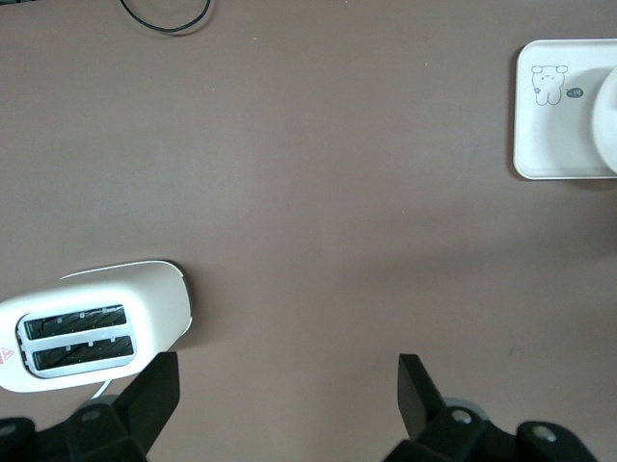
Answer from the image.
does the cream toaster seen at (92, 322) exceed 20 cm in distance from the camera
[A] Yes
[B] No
A

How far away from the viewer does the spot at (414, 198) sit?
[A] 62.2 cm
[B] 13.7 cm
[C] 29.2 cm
A

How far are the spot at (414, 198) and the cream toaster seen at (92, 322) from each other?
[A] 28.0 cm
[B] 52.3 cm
B

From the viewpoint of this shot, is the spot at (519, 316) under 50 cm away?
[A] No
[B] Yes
A

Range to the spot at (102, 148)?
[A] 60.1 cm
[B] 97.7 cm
A

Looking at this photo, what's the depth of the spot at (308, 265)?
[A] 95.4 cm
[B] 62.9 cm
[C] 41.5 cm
B

